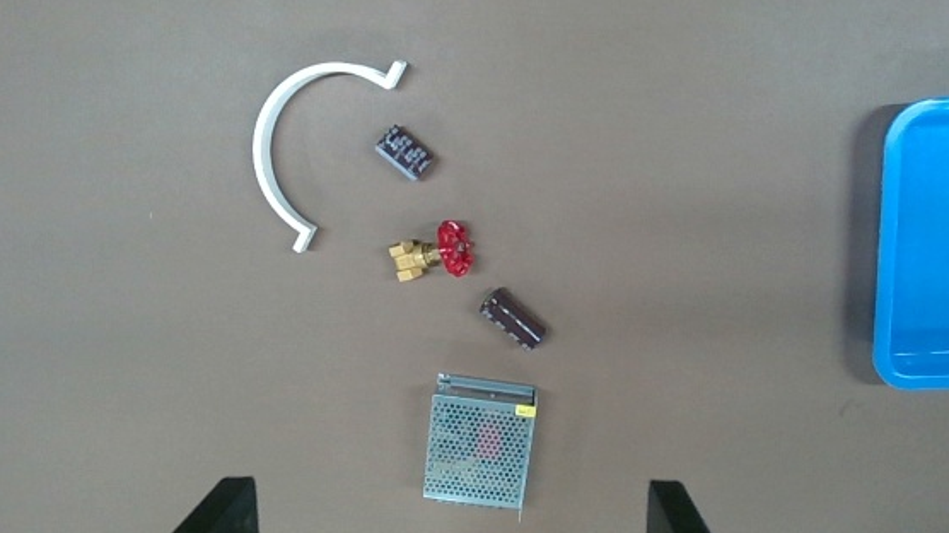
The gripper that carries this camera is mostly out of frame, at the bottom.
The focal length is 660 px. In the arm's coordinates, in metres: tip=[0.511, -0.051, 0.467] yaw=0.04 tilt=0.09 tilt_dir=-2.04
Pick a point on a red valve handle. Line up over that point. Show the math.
Red valve handle: pixel (456, 250)
Going straight down, the gripper lands at: (504, 250)
Offset right in the picture ≈ -0.042 m
Offset up in the picture ≈ 0.007 m
Picture right, in the arm's axes = (cos(yaw), sin(yaw)) = (cos(0.04), sin(0.04)) = (0.999, 0.040)
Picture up, in the arm's axes = (-sin(yaw), cos(yaw)) = (-0.040, 0.999)
Move = offset right × picture right + offset up × picture up = -0.042 × (0.999, 0.040) + 0.007 × (-0.040, 0.999) = (-0.042, 0.005) m
Target = tip + move = (0.511, -0.051) + (-0.042, 0.005) = (0.469, -0.046) m
Distance to move = √((-0.042)² + 0.005²) = 0.042 m
Lined up already (within 0.02 m)? 0.042 ≥ 0.02, so no
